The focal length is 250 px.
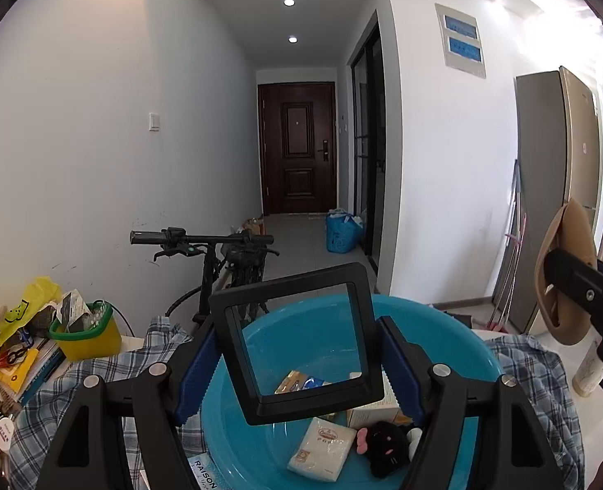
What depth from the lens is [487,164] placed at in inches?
48.68

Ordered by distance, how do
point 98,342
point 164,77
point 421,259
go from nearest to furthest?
point 98,342
point 164,77
point 421,259

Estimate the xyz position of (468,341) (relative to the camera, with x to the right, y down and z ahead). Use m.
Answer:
(0.224, 0.128, 0.268)

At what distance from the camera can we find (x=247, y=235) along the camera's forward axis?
0.802 meters

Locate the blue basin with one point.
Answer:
(456, 332)

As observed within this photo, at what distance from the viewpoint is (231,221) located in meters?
2.408

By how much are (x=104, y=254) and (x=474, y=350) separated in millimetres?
1058

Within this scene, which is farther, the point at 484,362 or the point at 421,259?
the point at 421,259

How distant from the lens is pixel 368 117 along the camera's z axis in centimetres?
208.8

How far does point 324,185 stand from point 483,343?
390.6cm

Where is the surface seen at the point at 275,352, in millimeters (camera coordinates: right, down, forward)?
(-37, 151, 332)

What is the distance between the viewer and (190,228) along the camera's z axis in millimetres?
1500

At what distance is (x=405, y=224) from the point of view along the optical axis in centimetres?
141.4

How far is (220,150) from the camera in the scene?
2.008 meters

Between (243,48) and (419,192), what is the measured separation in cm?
277.3

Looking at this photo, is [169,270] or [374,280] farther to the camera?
[374,280]

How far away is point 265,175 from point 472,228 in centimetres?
325.1

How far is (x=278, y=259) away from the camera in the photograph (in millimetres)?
2550
